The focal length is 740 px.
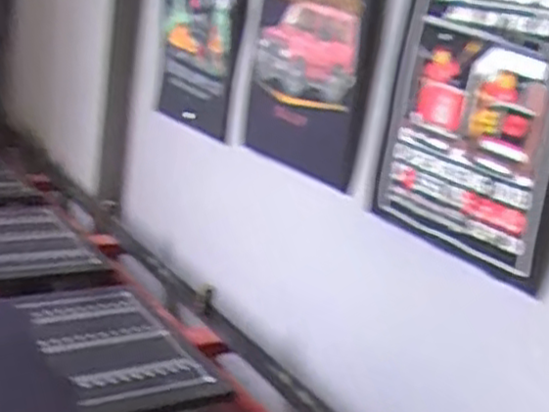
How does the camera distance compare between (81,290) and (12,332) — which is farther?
(81,290)

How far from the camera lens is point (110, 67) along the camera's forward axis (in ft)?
6.71

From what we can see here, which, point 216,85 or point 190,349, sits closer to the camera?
point 190,349

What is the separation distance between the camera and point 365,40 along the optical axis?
1052 millimetres

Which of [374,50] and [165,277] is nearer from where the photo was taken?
[374,50]

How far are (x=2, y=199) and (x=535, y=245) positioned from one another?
1.20 meters

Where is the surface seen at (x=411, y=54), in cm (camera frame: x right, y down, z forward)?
(18.4, -20.4, 99.1)

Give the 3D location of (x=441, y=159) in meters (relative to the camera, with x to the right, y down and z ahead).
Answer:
(0.218, -0.061, 0.962)

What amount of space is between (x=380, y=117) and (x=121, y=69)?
3.846ft

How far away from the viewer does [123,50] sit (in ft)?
6.31

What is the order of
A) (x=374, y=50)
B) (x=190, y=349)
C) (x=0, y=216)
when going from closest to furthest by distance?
(x=374, y=50) → (x=190, y=349) → (x=0, y=216)

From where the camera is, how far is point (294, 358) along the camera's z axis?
150.5 centimetres

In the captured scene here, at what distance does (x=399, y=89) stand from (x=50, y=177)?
122.6 centimetres

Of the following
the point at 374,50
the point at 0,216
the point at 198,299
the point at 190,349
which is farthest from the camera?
the point at 0,216

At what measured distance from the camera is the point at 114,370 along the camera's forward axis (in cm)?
109.7

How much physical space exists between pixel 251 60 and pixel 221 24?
0.351 feet

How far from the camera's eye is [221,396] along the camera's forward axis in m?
1.07

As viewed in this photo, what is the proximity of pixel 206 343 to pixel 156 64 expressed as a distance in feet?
2.25

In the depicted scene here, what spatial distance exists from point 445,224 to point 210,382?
1.393 feet

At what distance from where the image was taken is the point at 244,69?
1338mm

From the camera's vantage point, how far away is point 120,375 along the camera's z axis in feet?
3.58

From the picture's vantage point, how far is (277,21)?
4.066 ft

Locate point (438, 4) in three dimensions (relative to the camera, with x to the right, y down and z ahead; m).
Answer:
(0.212, -0.260, 0.951)
